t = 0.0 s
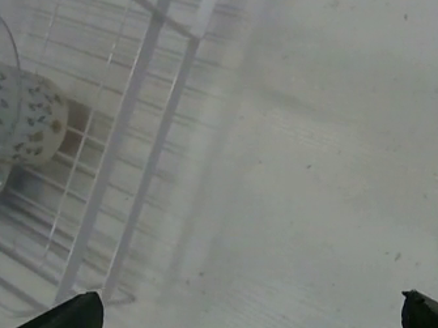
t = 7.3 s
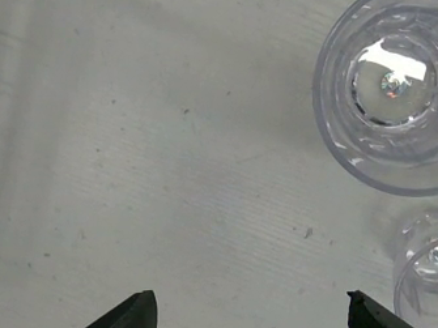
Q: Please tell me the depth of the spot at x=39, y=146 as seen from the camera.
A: ~32.2 cm
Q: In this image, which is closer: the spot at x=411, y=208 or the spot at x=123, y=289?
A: The spot at x=411, y=208
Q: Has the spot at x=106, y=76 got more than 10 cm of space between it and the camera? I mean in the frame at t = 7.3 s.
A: Yes
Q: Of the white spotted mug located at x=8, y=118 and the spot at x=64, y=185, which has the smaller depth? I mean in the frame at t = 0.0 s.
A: The white spotted mug located at x=8, y=118
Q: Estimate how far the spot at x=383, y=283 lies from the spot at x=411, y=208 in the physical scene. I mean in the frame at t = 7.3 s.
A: ~4.9 cm
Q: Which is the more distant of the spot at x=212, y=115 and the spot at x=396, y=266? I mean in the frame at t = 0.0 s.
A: The spot at x=212, y=115
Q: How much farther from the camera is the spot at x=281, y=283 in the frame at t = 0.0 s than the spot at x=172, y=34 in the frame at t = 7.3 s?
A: 11.6 cm
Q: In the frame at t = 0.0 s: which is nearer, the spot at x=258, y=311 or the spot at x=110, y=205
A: The spot at x=258, y=311
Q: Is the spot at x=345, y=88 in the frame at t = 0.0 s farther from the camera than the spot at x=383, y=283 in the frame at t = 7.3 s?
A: Yes
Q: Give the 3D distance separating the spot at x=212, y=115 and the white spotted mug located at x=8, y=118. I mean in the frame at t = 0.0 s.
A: ~16.7 cm
